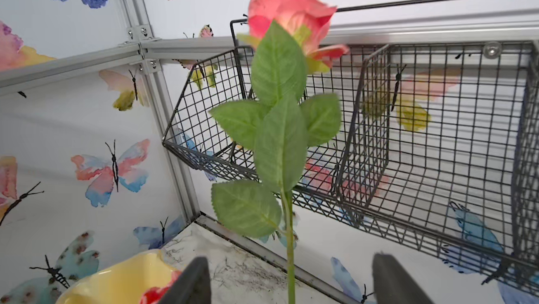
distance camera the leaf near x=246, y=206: 17.9 centimetres
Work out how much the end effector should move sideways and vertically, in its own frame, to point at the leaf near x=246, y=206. 2.6 centimetres to the left; 4.1 centimetres down
